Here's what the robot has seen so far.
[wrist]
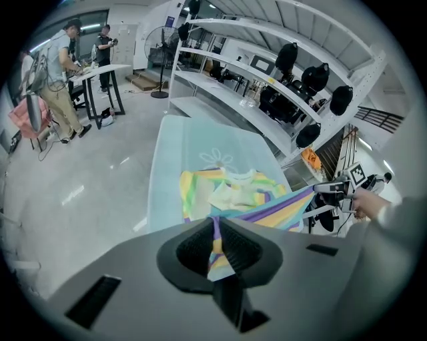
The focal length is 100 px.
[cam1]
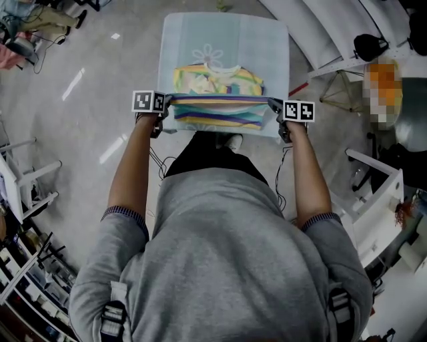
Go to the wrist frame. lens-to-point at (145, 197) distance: 767 mm
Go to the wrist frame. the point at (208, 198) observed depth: 272 mm
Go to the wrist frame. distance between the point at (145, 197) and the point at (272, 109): 2049 mm
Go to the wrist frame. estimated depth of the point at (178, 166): 306 mm
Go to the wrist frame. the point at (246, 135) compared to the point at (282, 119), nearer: The point at (246, 135)
